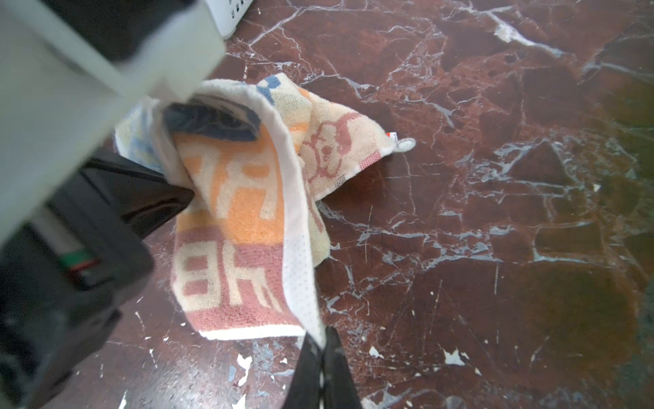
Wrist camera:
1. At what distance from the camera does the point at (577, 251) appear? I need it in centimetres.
approx. 16.3 centimetres
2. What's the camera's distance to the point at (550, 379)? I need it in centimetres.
approx. 14.1 centimetres
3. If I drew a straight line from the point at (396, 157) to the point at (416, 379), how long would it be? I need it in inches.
approx. 6.1 inches
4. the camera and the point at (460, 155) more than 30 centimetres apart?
no
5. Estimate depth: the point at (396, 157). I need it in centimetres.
approx. 20.2 centimetres
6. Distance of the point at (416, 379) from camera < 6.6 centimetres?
no
